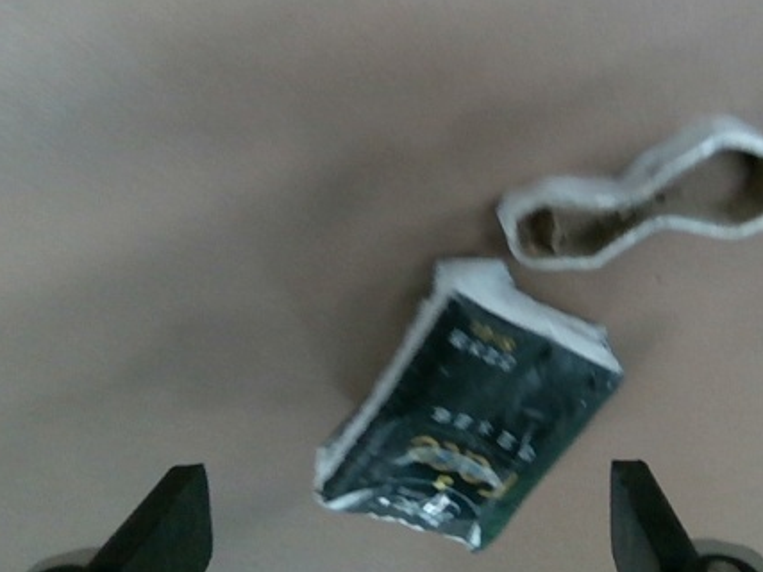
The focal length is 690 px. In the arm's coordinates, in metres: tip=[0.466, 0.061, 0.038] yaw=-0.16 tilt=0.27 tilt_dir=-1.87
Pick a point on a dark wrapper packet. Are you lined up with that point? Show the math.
Dark wrapper packet: at (497, 378)
Spot straight below the gripper: (417, 418)
Gap right in the image ≈ 0.021 m
Gap up in the image ≈ 0.013 m
Image right, in the arm's axes = (cos(yaw), sin(yaw)) = (cos(-0.16), sin(-0.16)) = (0.987, -0.159)
Image up, in the arm's axes = (-sin(yaw), cos(yaw)) = (0.159, 0.987)
Move = gap right × image right + gap up × image up = 0.021 × (0.987, -0.159) + 0.013 × (0.159, 0.987) = (0.023, 0.009) m
Goal = tip + move = (0.466, 0.061) + (0.023, 0.009) = (0.489, 0.070) m
Distance to move = √(0.023² + 0.009²) = 0.025 m
Lined up (within 0.02 m)? 0.025 ≥ 0.02, so no
